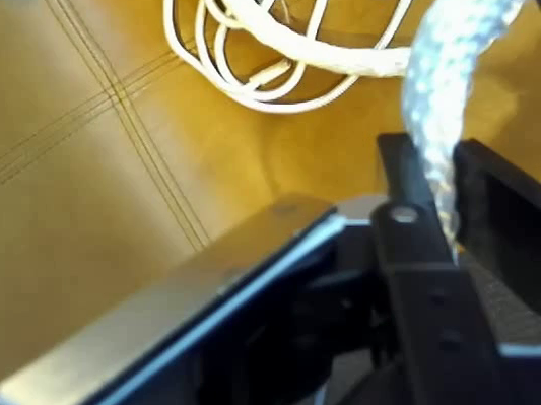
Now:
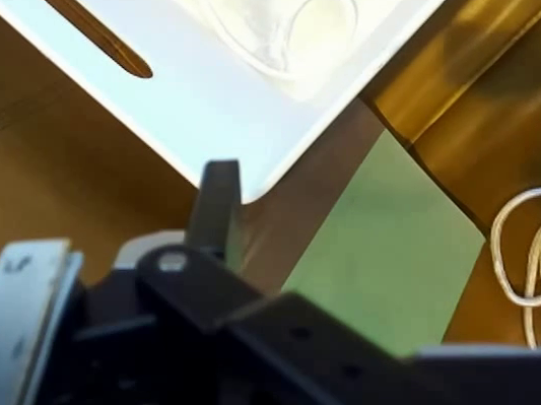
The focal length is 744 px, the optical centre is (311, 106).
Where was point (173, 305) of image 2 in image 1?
on the gripper
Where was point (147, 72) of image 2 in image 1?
out of view
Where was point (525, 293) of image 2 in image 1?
out of view
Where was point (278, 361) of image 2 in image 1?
on the gripper
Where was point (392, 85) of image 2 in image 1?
out of view
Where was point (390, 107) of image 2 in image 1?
out of view
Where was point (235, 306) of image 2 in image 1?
on the gripper
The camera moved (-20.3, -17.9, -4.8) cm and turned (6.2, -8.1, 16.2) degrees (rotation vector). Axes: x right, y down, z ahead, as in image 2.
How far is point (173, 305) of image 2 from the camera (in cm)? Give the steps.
In image 1: it moves with the camera, so can't triangulate
Depth ≈ 10.4 cm
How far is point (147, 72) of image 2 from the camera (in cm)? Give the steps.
In image 1: out of view, so can't triangulate
Depth ≈ 45.8 cm
